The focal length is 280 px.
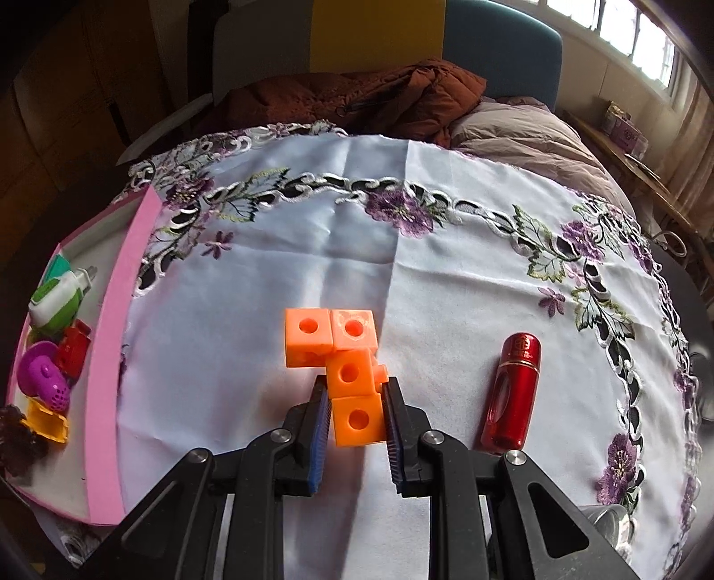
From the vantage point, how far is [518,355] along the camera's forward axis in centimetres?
13.6

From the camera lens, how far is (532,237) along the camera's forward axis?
0.213 m

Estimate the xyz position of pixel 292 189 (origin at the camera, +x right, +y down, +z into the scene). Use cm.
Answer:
(-5.7, -11.2, 22.8)

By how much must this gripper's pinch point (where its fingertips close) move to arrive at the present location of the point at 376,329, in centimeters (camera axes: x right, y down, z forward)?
(1.1, -2.6, 3.3)

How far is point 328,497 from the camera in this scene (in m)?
0.113

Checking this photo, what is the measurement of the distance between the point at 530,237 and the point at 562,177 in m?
0.259

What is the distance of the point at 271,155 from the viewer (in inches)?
10.44

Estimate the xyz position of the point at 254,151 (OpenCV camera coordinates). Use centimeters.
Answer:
(-12.4, -19.8, 28.0)

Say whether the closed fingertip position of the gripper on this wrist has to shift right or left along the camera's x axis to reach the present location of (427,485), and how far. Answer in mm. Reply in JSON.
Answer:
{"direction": "right", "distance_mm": 20}

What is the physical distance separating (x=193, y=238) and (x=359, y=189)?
0.153 m

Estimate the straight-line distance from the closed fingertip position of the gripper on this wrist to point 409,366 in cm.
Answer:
3.8

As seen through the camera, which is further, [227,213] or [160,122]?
[160,122]

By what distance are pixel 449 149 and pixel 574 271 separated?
35.6cm

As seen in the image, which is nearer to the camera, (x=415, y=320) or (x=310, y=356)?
(x=310, y=356)

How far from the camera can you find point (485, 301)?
176 millimetres

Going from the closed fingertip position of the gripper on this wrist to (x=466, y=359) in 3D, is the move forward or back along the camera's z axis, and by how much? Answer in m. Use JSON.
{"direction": "forward", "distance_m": 0.025}

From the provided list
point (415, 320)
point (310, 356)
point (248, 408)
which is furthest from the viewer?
point (415, 320)

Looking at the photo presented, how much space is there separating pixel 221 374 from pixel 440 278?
0.155 m

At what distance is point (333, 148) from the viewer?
27.4 cm

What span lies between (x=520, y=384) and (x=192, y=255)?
0.793ft

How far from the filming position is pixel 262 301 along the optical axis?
0.170 m

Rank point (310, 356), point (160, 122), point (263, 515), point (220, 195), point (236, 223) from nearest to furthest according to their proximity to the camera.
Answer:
point (263, 515) < point (310, 356) < point (236, 223) < point (220, 195) < point (160, 122)

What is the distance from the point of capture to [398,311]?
16.9 cm

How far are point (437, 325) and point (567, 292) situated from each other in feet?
0.437

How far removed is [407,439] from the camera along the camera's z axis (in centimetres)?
7.8

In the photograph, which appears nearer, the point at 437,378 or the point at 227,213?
the point at 437,378

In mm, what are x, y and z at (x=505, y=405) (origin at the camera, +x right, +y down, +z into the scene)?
(78, 49, 122)
